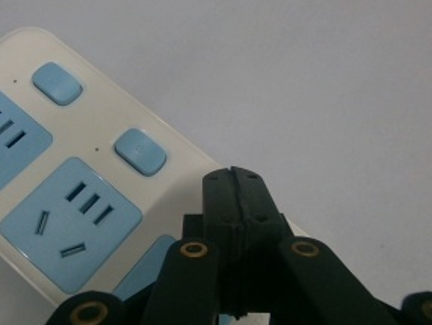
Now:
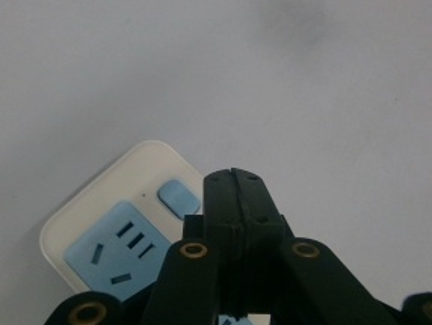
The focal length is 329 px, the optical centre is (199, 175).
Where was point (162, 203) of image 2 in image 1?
[37, 89]
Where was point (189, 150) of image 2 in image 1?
[93, 57]
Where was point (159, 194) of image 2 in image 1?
[33, 79]
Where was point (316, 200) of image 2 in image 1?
[237, 101]
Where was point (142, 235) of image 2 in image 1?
[12, 122]
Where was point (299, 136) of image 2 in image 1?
[218, 38]
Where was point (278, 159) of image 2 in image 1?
[194, 62]
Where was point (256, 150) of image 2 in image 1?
[169, 54]
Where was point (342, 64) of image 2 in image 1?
out of view
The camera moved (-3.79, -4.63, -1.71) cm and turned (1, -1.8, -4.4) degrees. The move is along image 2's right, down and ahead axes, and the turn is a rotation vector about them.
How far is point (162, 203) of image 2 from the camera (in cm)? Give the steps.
In image 1: (37, 89)
Lens distortion: small
Without the rotation = (37, 89) rotated by (-1, 1.8, 4.4) degrees = (57, 85)
Parallax in y = 85 − 203 = -118 px
Pixels from centre = 85 − 175 = -90 px
Depth = (focal length × move down − pixels from centre × move ahead) ÷ parallax = (329 × (-4.63) − (-90) × (-1.71)) ÷ (-118) = (-1523.27 − 153.9) ÷ (-118) = -1677.17 ÷ (-118) = 14.2 cm
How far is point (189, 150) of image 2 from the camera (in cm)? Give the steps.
In image 1: (93, 57)
Lens distortion: small
Without the rotation = (93, 57) rotated by (-1, 1.8, 4.4) degrees = (114, 57)
Parallax in y = 57 − 150 = -93 px
Pixels from centre = 57 − 175 = -118 px
Depth = (focal length × move down − pixels from centre × move ahead) ÷ parallax = (329 × (-4.63) − (-118) × (-1.71)) ÷ (-93) = (-1523.27 − 201.78) ÷ (-93) = -1725.05 ÷ (-93) = 18.5 cm
